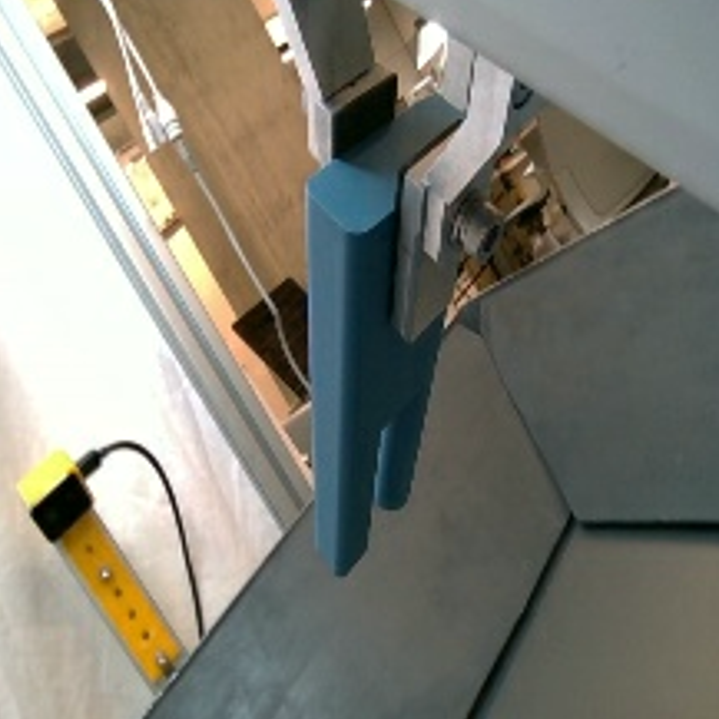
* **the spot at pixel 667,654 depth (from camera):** 334 mm
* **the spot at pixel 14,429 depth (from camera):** 476 mm
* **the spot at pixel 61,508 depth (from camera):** 435 mm
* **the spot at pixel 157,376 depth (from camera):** 544 mm
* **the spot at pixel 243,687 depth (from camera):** 420 mm
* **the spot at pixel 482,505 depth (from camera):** 498 mm
